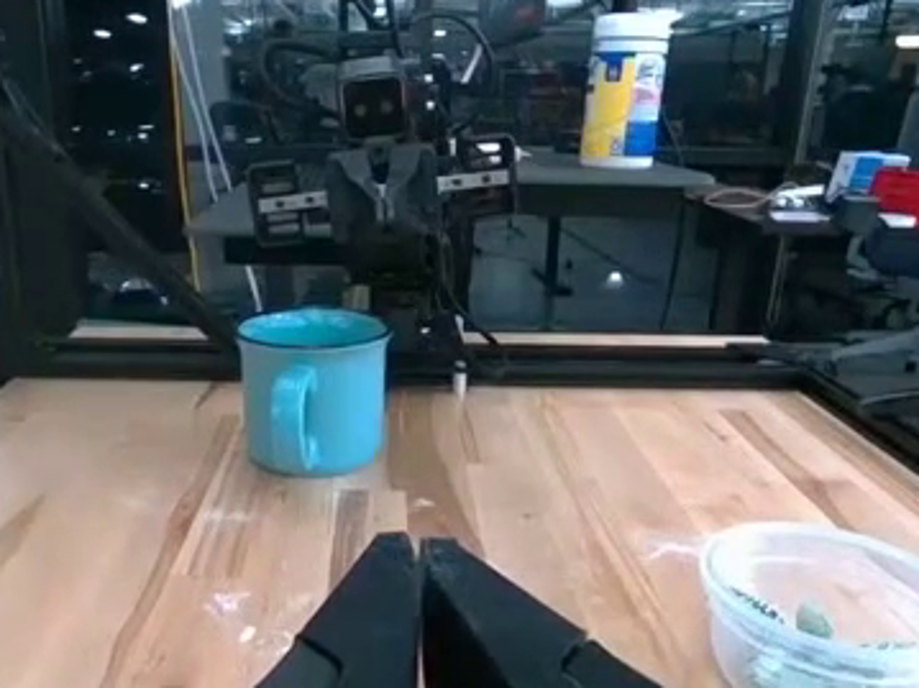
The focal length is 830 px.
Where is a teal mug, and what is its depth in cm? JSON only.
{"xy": [313, 349], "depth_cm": 52.7}
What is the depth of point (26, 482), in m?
0.561
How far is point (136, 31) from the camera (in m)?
3.409
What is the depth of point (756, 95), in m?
3.238
